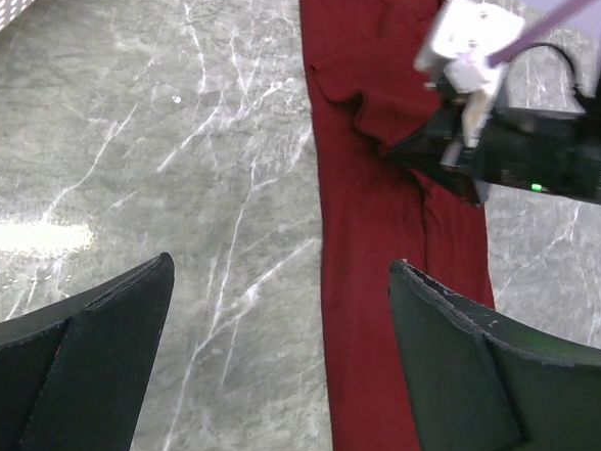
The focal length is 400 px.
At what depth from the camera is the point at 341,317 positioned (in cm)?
38.8

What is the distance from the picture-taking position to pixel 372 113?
1.365ft

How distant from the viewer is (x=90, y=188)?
0.299 metres

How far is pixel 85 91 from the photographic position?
305 mm

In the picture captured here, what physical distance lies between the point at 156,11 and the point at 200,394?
325 millimetres

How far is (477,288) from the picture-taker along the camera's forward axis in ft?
1.589

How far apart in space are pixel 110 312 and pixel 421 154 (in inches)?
11.27

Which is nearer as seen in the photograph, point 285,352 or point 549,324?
point 285,352

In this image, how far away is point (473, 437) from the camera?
3.08 inches

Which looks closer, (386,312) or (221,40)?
(221,40)

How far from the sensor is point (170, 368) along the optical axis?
311 mm

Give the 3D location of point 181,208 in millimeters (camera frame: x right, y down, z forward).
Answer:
(-99, -15, 331)

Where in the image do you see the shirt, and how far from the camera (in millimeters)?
[373, 238], 418 millimeters

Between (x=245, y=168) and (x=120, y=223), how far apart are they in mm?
118

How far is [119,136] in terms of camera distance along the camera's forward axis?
0.313 meters

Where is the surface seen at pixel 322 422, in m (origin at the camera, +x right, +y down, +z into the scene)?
(0.020, 0.182, 0.369)

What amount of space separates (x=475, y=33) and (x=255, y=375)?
0.299m

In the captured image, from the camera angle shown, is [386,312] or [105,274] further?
[386,312]
